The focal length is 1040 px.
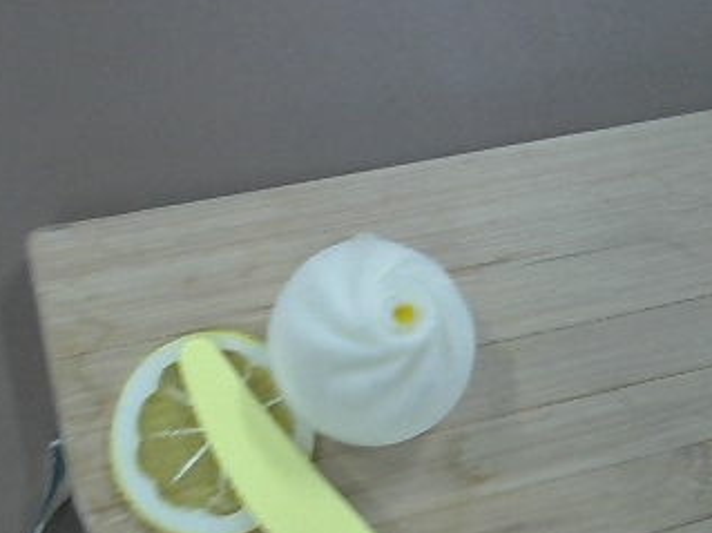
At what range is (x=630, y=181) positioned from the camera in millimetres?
364

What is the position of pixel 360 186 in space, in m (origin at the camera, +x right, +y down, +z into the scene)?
(0.001, -0.025, 0.335)

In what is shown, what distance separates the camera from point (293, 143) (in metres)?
0.35

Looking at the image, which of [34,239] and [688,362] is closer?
[34,239]

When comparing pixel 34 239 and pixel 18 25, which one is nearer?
pixel 34 239

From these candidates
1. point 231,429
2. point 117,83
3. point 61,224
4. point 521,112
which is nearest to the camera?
point 231,429

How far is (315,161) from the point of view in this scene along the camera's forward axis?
346 millimetres

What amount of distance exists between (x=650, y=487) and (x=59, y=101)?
22.2 cm

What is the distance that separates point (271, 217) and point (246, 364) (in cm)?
5.1

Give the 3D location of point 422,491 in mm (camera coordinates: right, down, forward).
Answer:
(20, 66, 304)

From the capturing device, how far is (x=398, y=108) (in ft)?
1.18

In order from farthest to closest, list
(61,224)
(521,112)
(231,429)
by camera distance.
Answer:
1. (521,112)
2. (61,224)
3. (231,429)

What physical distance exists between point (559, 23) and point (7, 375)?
0.23 m

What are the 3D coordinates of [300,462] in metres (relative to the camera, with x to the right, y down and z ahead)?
(-0.015, 0.055, 0.286)

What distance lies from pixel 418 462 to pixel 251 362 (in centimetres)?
5.8

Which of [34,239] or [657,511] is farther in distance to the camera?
[657,511]

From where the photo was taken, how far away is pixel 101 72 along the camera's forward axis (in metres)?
0.34

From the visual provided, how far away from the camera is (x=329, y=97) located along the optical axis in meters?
0.35

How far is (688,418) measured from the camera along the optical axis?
1.110 ft

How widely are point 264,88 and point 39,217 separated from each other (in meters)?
0.09

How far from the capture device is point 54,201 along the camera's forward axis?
0.32m

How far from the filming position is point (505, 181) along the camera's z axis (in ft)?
1.15

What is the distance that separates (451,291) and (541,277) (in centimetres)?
5.8
